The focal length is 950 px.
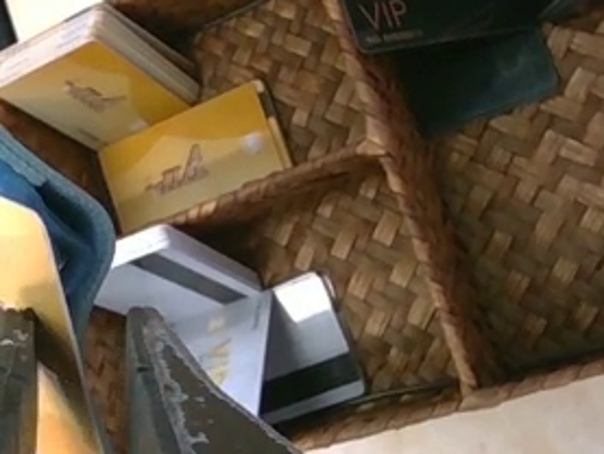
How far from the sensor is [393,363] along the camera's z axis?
0.42 m

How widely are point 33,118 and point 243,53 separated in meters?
0.10

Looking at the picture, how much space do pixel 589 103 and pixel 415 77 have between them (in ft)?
0.22

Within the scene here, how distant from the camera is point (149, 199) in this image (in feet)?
1.46

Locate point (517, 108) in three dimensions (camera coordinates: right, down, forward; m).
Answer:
(0.083, -0.048, 0.401)

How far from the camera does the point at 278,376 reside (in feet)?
1.39

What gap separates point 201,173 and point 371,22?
0.12 m

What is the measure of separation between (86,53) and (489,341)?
0.20 metres

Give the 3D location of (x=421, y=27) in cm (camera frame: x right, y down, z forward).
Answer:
(4.2, -7.4, 36.5)

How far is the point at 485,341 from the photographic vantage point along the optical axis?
0.39 m

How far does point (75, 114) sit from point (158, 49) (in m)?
0.05

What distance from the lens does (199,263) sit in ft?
1.25

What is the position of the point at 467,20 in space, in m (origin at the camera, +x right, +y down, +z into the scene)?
(0.060, -0.078, 0.376)

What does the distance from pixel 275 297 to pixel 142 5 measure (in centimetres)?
14.0

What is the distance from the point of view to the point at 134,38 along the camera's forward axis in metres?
0.39

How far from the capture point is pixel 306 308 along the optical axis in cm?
42.2

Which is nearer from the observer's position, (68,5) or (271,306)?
(271,306)

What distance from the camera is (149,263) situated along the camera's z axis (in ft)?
1.20

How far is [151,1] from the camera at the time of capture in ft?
1.27
